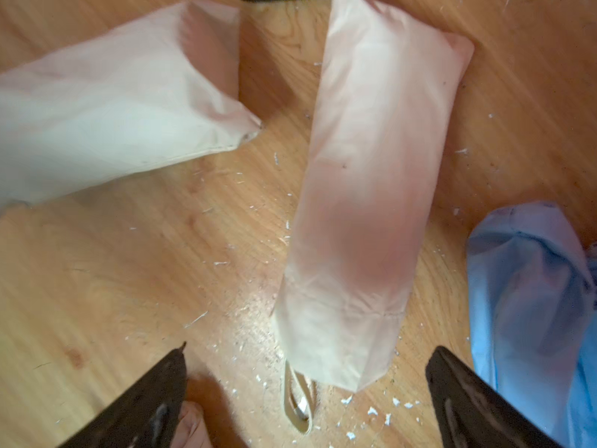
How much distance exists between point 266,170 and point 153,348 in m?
0.15

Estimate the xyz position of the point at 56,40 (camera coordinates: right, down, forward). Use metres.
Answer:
(-0.158, -0.112, 0.169)

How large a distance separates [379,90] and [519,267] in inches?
3.99

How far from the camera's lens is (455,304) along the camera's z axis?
15.0 cm

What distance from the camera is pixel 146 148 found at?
0.13 m

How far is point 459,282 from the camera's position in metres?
0.15

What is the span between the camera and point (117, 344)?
19.5 cm

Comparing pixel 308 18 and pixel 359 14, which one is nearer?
pixel 359 14

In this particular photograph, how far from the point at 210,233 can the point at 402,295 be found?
0.12 m

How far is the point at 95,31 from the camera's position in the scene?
16.3 centimetres

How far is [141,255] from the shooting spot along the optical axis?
182mm

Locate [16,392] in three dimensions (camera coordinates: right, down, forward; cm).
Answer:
(-22.8, 12.7, 21.7)

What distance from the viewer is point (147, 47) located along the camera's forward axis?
4.41 inches

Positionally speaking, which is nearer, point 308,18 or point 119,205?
point 308,18

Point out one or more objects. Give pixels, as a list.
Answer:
- light blue sleeve (520,290)

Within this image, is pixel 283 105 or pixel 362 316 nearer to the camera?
pixel 362 316

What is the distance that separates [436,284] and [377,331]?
64mm

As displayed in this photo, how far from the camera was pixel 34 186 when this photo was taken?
0.462 feet
